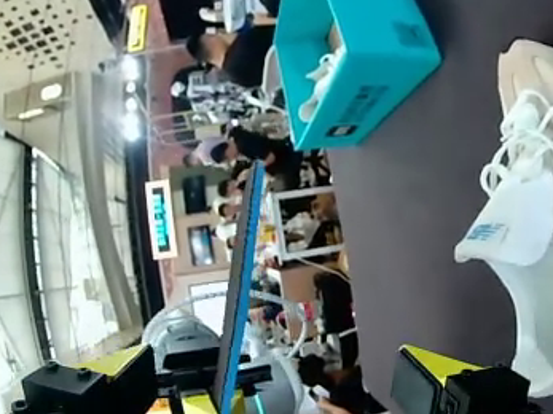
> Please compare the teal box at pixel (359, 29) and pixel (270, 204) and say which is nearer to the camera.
The teal box at pixel (359, 29)
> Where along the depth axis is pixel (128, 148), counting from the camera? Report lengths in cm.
647 cm
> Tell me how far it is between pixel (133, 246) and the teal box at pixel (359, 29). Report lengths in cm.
716 cm
